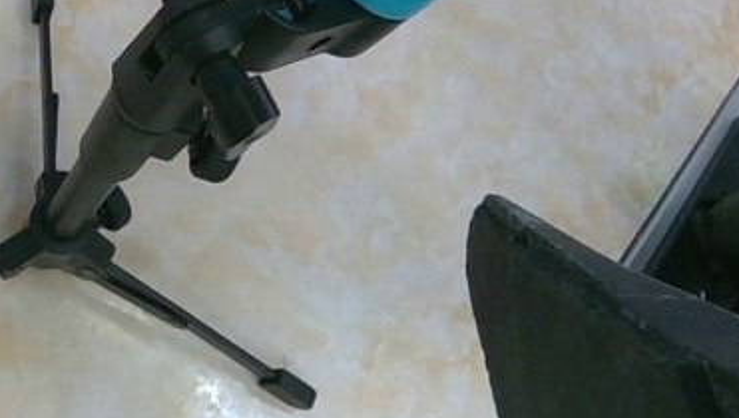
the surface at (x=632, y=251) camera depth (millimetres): 485
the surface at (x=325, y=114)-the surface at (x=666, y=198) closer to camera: surface at (x=325, y=114)
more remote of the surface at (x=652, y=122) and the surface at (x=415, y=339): surface at (x=652, y=122)
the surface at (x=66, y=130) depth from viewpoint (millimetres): 349
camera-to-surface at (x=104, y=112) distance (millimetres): 209
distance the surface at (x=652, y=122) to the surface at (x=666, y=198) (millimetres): 47
